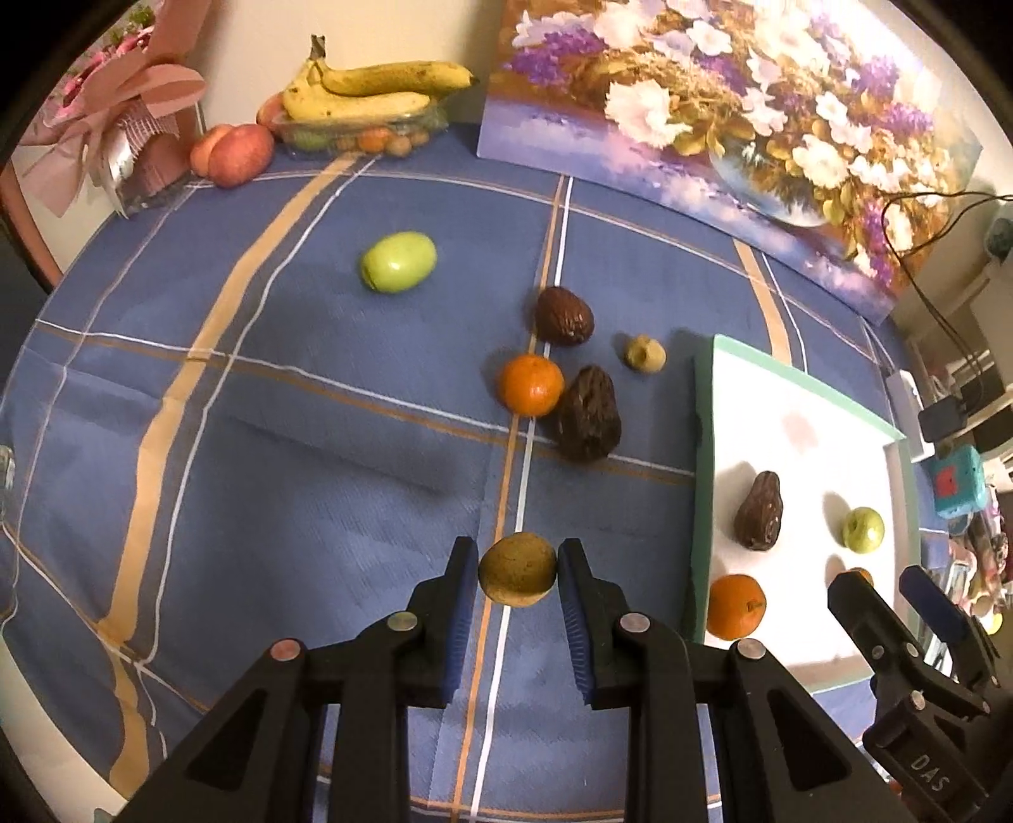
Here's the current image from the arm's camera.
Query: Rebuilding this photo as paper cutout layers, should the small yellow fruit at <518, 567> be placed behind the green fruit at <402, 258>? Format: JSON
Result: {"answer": "no"}
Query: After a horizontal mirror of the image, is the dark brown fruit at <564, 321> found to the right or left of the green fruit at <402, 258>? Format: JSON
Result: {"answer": "left"}
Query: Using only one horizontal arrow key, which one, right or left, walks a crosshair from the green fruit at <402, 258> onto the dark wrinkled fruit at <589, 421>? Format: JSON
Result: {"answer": "right"}
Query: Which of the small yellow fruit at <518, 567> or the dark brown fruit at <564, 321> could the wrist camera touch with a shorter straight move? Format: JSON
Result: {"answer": "the small yellow fruit"}
